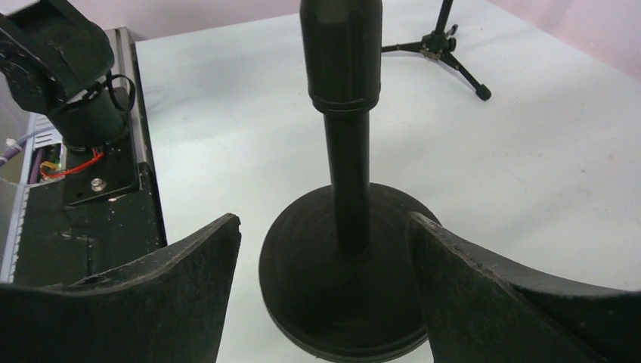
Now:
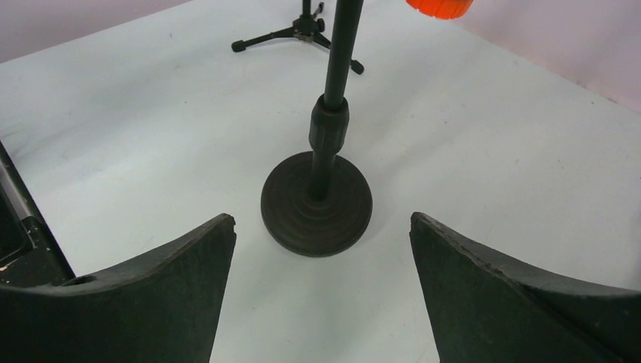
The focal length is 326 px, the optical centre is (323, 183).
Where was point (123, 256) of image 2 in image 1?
[208, 219]
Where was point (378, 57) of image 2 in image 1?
[511, 88]
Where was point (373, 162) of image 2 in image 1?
[484, 194]
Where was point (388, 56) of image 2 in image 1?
[522, 88]
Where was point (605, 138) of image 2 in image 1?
out of view
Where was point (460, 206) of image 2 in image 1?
[590, 272]
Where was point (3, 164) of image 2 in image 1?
[139, 115]
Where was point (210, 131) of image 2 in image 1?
[316, 125]
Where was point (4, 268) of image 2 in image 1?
[113, 200]
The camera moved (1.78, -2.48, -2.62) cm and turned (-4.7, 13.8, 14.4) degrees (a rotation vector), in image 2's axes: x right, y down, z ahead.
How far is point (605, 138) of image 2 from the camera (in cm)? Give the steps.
In image 1: out of view, so can't triangulate
Depth by eye ≈ 45.7 cm
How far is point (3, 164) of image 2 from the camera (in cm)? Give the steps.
In image 1: (139, 115)
Lens distortion: small
With the camera's turn undone = (139, 115) rotated by (4.7, -13.8, -14.4) degrees = (-6, 140)
Parallax in y = 140 - 164 = -24 px
Pixels from centre = 140 - 183 = -43 px
Depth = (focal length * move down - pixels from centre * move ahead) / parallax = (326 * (-2.48) - (-43) * (-2.62)) / (-24) = (-808.48 - 112.66) / (-24) = -921.14 / (-24) = 38.4 cm
